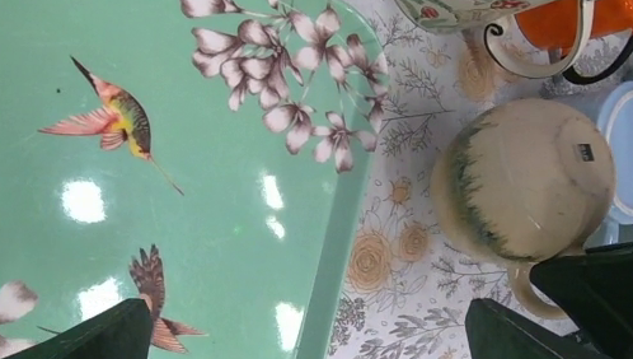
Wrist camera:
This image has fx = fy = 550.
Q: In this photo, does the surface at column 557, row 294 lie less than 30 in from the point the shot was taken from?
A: yes
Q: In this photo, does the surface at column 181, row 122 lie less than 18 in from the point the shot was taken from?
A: yes
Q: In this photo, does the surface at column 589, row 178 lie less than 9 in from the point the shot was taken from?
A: no
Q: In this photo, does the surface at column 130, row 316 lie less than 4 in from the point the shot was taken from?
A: no
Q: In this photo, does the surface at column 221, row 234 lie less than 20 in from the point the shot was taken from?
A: yes
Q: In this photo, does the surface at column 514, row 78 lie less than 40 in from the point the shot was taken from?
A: yes
